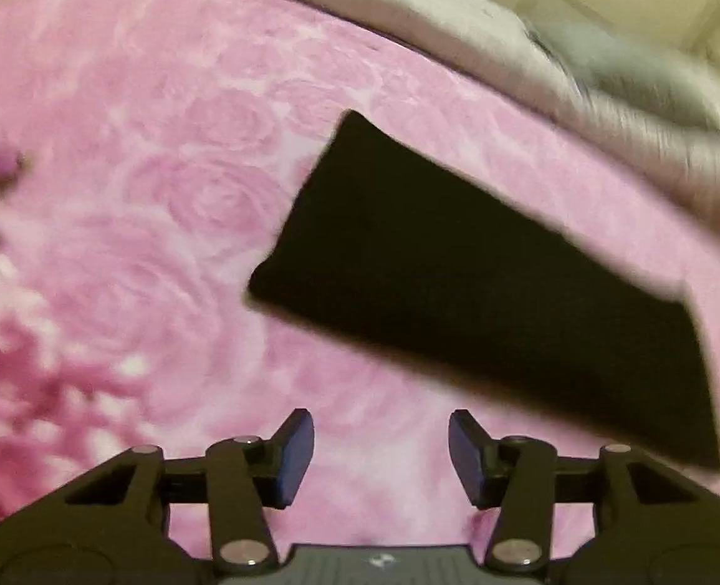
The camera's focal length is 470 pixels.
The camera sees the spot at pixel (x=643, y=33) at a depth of 175.4cm.
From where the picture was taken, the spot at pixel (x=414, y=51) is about 73.0cm away.
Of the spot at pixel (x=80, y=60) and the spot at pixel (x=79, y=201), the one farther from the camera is the spot at pixel (x=80, y=60).
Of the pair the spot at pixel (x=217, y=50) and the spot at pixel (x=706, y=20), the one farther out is the spot at pixel (x=706, y=20).
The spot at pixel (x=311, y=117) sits 44.9cm from the camera.
